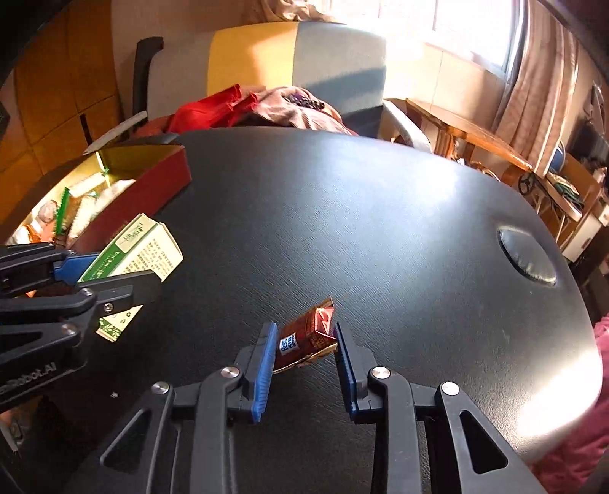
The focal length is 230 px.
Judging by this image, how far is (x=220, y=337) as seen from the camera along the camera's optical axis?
157 millimetres

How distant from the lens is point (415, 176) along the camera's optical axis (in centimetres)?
33.0

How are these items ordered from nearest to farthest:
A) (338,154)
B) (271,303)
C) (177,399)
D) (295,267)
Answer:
(177,399)
(271,303)
(295,267)
(338,154)

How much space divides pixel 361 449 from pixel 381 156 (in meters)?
0.412

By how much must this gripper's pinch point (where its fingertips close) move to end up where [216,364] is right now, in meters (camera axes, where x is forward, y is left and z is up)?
(0.015, 0.061, -0.032)

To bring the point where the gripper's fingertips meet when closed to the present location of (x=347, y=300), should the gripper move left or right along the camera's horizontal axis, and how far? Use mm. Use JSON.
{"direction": "right", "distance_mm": 34}

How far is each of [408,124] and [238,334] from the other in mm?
733

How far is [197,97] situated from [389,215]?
1.043 m

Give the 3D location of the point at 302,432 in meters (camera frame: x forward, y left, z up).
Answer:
(0.120, 0.001, -0.104)

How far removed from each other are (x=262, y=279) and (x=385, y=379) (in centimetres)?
13.8

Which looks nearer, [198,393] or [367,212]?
[198,393]

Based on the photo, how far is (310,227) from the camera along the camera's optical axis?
234 mm

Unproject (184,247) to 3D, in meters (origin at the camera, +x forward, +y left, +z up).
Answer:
(0.209, 0.117, 0.019)

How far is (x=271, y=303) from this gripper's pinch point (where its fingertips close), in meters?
0.056

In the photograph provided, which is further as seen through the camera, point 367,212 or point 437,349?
point 367,212

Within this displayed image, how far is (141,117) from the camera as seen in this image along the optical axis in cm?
77.8

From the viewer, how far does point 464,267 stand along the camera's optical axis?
216 mm

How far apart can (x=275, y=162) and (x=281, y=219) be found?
0.449 feet

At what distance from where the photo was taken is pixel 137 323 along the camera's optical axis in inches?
6.11

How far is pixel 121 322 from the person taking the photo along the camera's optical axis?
0.330 ft

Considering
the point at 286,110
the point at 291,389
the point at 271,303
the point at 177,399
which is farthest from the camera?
the point at 286,110

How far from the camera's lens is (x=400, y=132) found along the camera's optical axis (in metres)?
0.564

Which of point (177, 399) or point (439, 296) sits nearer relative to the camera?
point (177, 399)

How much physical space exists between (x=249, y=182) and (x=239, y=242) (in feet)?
0.357

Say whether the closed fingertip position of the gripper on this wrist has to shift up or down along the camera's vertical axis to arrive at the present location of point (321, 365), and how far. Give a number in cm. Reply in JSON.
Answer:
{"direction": "down", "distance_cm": 3.1}

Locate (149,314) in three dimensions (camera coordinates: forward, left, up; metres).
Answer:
(0.162, 0.129, -0.040)

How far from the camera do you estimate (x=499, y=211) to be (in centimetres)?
30.9
